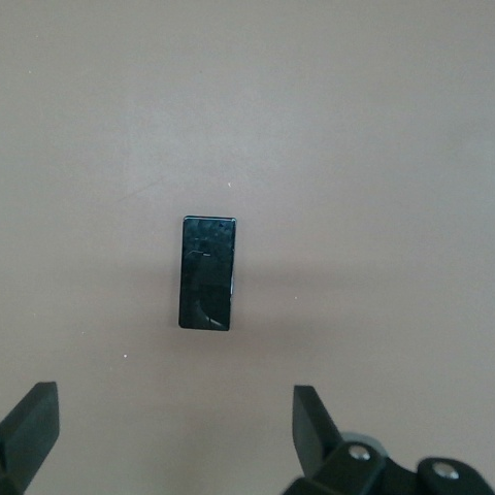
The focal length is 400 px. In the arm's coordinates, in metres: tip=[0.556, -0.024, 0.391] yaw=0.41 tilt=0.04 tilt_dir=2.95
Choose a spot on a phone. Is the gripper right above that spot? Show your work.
Phone: pixel (208, 272)
Going straight down, the gripper lands at: (205, 267)
Error right in the picture ≈ 0.004 m
Error up in the picture ≈ -0.007 m
Picture right, in the arm's axes = (cos(yaw), sin(yaw)) = (cos(0.41), sin(0.41)) = (0.917, 0.399)
Picture up, in the arm's axes = (-sin(yaw), cos(yaw)) = (-0.399, 0.917)
Move = error right * picture right + error up * picture up = 0.004 * (0.917, 0.399) + (-0.007) * (-0.399, 0.917) = (0.006, -0.005) m
Goal = tip + move = (0.556, -0.024) + (0.006, -0.005) = (0.562, -0.029) m
Length of the move = sqrt(0.006^2 + (-0.005)^2) = 0.008 m
Lined up (within 0.02 m)? 0.008 < 0.02, so yes
